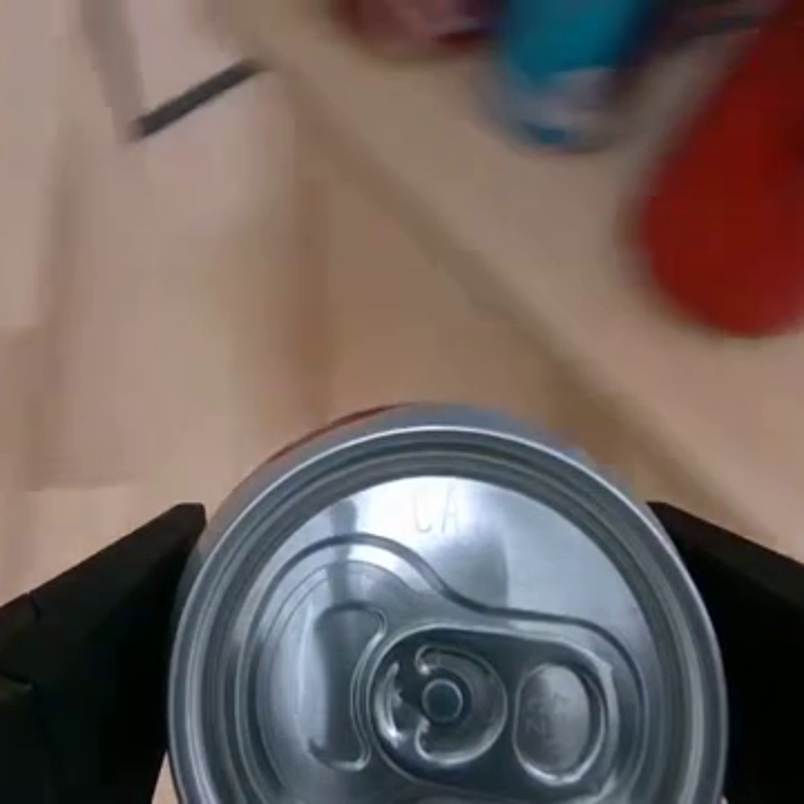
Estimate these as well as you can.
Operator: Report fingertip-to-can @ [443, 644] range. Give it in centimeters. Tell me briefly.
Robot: 3.3 centimeters in a straight line.
